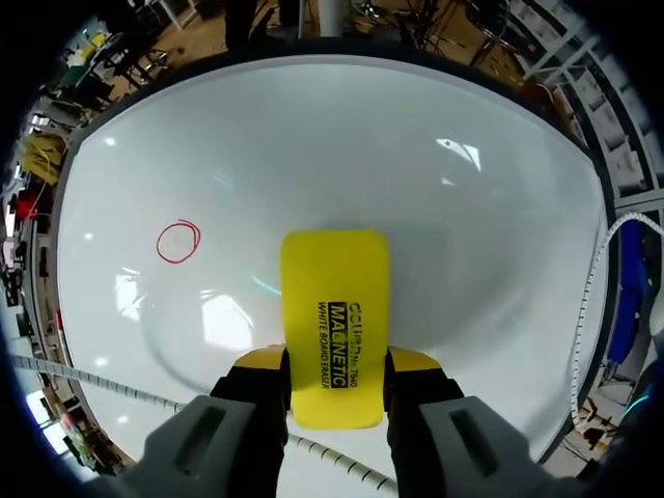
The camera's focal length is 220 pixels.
(1) 10 inches: is the red circle at column 178, row 242 farther than that from the camera? Yes or no?
Solution: no
(2) Identify whichever of the spot at pixel column 493, row 210 and the eraser at column 334, row 312 lies farther from the camera.
Solution: The spot at pixel column 493, row 210, I'd say.
(3) Tell me the distance from the viewpoint to the spot at pixel column 504, row 282. Roughly is fine.
Solution: That's 5 inches.
